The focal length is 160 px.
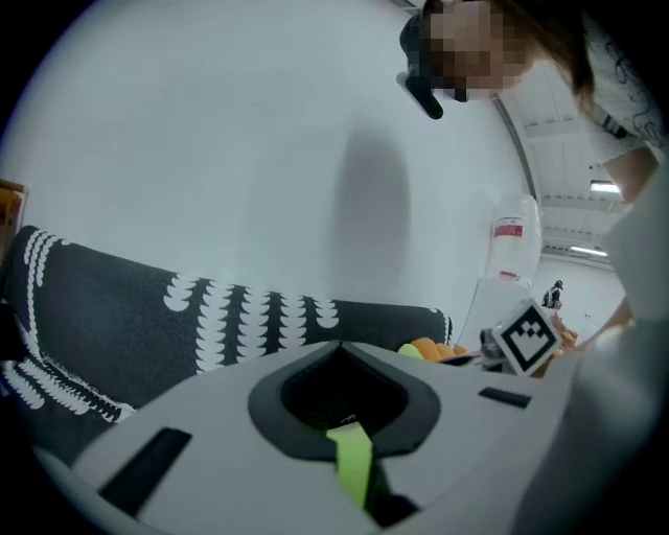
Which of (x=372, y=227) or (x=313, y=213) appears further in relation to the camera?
(x=372, y=227)

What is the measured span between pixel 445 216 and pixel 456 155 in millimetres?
286

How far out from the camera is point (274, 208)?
27.5cm

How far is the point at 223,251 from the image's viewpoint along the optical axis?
25.0 centimetres

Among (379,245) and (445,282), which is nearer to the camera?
(379,245)

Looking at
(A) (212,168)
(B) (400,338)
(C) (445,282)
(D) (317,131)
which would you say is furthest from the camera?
(C) (445,282)

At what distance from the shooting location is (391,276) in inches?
16.04

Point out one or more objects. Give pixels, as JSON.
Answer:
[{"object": "thin green strip", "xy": [354, 466]}, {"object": "red label", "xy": [509, 230]}]

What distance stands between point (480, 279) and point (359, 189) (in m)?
0.794

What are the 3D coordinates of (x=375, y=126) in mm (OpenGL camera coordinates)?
(96, 356, -316)

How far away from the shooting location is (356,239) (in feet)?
1.156

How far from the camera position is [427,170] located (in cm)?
40.0

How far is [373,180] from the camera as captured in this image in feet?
1.117

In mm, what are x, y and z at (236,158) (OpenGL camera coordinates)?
(-188, 202, -228)

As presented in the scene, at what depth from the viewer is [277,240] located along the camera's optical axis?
287 millimetres

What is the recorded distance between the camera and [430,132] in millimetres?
386

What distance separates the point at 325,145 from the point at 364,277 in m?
0.309

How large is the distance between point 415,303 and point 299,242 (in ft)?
1.294
